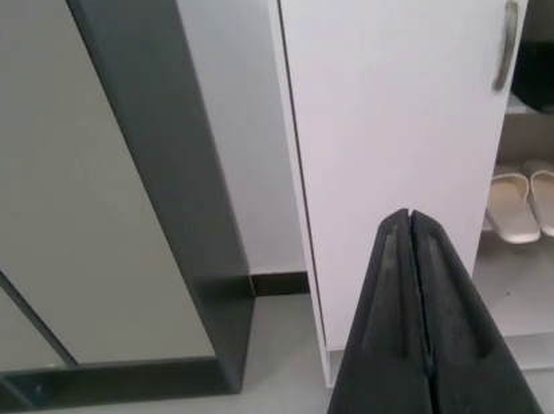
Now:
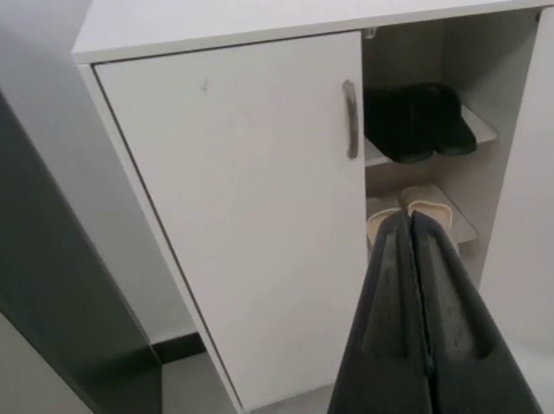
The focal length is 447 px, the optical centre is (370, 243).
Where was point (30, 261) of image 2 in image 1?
[174, 156]
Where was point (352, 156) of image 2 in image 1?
[497, 88]
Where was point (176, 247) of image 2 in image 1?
[306, 157]
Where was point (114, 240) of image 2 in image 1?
[239, 164]
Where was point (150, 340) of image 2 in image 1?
[250, 271]
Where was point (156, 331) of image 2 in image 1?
[258, 263]
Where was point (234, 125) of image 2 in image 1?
[389, 32]
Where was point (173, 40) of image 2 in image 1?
out of view
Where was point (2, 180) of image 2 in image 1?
[165, 76]
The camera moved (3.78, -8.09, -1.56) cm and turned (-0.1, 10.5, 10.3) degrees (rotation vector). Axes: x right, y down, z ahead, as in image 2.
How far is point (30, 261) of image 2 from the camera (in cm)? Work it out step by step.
Match in image 1: (174, 156)
Lens distortion: small
Corrected for the turn = (174, 156) rotated by (0.1, -10.5, -10.3) degrees = (52, 194)
Parallax in y = 194 - 261 = -67 px
Pixels from centre = 194 - 243 = -49 px
Depth = (focal length * move down - pixels from centre * move ahead) / parallax = (447 * (-8.09) - (-49) * (-1.56)) / (-67) = (-3616.23 - 76.44) / (-67) = -3692.67 / (-67) = 55.1 cm
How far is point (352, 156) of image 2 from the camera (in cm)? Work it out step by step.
Match in image 1: (497, 88)
Lens distortion: small
Corrected for the turn = (497, 88) rotated by (0.1, -10.5, -10.3) degrees = (384, 79)
Parallax in y = 79 - 156 = -77 px
Pixels from centre = 79 - 243 = -164 px
Depth = (focal length * move down - pixels from centre * move ahead) / parallax = (447 * (-8.09) - (-164) * (-1.56)) / (-77) = (-3616.23 - 255.84) / (-77) = -3872.07 / (-77) = 50.3 cm
